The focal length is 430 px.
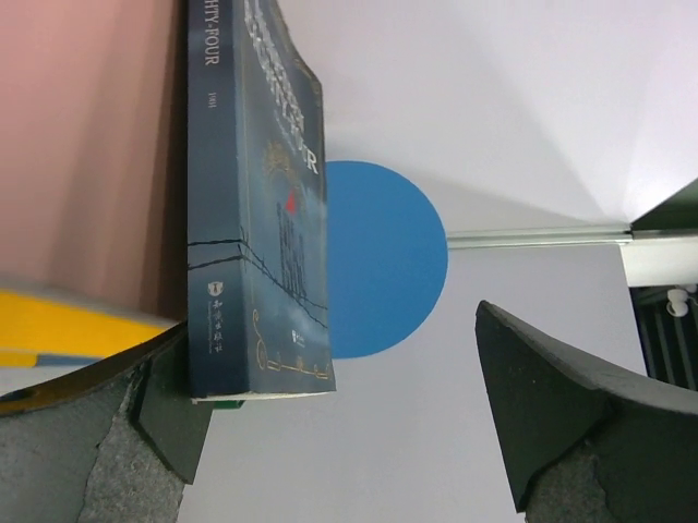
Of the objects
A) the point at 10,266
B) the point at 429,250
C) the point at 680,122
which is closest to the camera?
the point at 10,266

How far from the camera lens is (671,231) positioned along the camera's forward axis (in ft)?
2.581

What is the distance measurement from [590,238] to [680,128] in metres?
0.311

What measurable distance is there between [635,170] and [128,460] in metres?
0.667

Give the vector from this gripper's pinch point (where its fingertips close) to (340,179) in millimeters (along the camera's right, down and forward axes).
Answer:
(-13, -103, 279)

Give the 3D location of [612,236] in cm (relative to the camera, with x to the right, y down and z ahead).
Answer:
(46.4, -4.8, 76.4)

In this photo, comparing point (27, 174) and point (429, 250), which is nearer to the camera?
point (27, 174)

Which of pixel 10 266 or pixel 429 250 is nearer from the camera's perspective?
pixel 10 266

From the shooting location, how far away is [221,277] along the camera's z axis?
12.1cm

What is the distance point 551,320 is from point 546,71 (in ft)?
1.612

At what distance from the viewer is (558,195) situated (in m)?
0.641

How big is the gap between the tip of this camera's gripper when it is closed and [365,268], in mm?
256

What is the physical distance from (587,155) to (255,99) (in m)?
0.507

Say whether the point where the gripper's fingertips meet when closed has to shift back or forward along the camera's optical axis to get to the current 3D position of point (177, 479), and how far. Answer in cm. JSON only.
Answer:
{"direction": "back", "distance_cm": 4.1}

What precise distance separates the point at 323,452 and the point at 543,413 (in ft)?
2.238

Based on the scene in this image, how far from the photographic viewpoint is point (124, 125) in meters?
0.114

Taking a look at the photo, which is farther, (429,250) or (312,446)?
(312,446)

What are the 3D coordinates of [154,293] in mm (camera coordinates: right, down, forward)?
(-59, 9, 126)

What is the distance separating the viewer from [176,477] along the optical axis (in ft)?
0.352

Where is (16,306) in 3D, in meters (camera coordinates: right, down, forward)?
(-0.183, 0.023, 0.228)

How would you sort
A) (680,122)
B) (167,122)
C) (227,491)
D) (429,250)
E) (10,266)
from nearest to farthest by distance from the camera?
(10,266) → (167,122) → (429,250) → (680,122) → (227,491)

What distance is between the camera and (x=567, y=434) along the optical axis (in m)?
0.086

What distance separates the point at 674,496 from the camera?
0.060 meters

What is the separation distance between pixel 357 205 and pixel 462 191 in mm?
259

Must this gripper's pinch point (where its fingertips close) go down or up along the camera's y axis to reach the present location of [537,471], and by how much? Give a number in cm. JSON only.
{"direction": "down", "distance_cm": 3.1}

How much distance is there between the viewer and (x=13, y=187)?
8.1 cm

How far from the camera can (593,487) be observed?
0.076 meters
